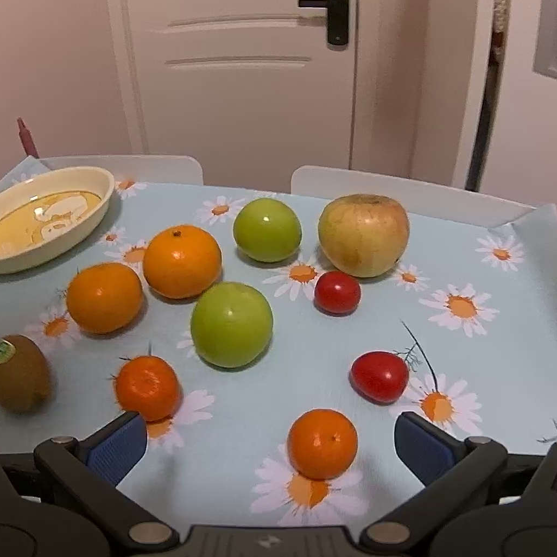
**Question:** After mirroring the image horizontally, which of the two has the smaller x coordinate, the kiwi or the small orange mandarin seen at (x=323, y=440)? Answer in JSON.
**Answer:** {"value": "the small orange mandarin"}

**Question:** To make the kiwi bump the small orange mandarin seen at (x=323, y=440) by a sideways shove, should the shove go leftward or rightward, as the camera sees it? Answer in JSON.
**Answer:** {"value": "rightward"}

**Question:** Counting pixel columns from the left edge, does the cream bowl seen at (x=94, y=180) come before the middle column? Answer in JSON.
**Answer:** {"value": "yes"}

